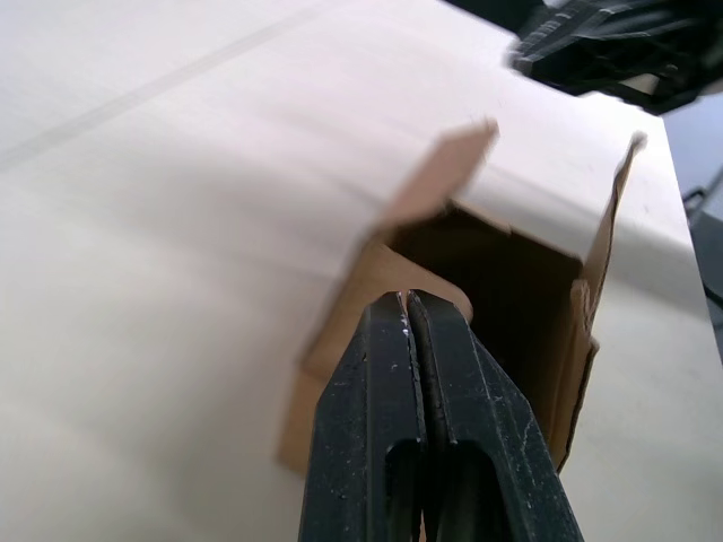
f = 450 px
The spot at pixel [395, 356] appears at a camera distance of 7 centimeters.
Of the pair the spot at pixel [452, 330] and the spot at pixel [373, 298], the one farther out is the spot at pixel [373, 298].
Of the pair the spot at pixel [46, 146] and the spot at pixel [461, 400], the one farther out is the spot at pixel [46, 146].
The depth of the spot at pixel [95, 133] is 25 centimeters.
